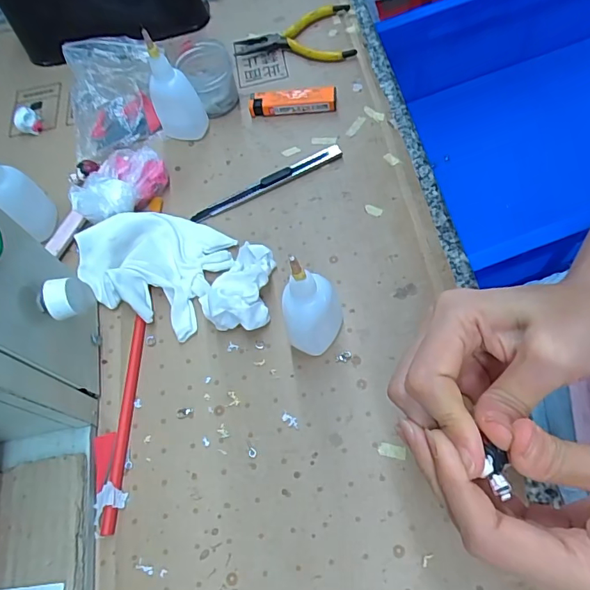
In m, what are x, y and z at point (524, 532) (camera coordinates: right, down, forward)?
(0.084, 0.087, 0.171)

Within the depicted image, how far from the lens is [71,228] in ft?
1.312

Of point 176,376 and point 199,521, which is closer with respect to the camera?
point 199,521

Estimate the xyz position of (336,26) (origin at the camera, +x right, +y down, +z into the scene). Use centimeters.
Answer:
(4.4, -28.3, 49.0)

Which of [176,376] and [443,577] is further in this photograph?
[176,376]

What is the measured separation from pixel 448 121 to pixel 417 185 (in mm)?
522

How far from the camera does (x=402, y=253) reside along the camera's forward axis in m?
0.355

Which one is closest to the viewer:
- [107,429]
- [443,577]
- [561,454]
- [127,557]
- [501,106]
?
[561,454]

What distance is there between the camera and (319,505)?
0.286m

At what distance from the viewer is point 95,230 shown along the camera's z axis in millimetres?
377

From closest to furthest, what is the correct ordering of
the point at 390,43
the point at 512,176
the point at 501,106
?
the point at 390,43 → the point at 501,106 → the point at 512,176

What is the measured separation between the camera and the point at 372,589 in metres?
0.263

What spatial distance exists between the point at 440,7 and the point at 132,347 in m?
0.628

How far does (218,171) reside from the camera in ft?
1.379

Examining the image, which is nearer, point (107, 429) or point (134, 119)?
point (107, 429)

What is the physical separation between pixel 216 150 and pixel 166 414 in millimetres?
247

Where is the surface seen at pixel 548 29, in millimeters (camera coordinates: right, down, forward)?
(407, -426, 745)

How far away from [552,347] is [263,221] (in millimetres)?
252

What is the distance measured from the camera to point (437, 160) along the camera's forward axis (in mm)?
873

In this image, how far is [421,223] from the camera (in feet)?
1.208

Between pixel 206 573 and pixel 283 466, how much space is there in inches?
2.95

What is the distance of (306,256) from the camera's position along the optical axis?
365 mm

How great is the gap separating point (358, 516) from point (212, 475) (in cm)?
9.6
